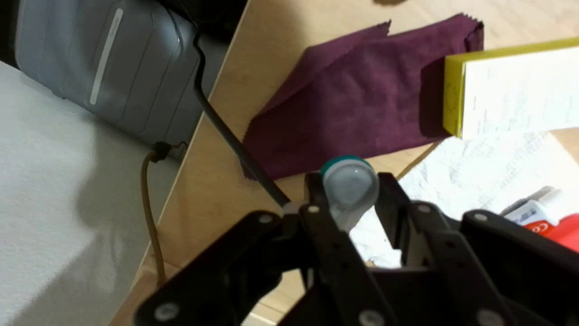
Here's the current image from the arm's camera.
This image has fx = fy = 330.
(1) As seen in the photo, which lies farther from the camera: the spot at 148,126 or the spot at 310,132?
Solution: spot at 148,126
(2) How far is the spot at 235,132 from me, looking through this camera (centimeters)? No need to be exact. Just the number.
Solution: 27
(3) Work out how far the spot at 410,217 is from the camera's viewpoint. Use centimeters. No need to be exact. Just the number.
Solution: 12
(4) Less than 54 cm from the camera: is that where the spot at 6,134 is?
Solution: No.
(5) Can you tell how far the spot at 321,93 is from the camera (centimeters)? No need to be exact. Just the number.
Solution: 25
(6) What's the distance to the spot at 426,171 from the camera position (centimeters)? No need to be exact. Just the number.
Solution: 27
